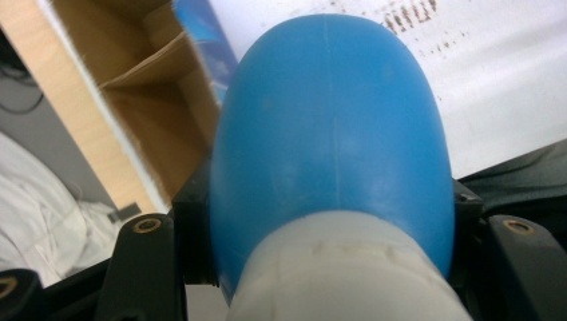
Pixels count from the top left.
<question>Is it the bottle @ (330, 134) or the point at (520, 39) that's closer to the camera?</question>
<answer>the bottle @ (330, 134)</answer>
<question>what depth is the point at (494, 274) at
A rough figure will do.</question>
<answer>about 0.07m</answer>
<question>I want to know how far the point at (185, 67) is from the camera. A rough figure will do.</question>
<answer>about 0.36m</answer>
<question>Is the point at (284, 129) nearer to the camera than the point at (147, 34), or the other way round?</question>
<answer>the point at (284, 129)</answer>
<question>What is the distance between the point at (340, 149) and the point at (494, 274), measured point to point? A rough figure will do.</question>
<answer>about 0.05m</answer>
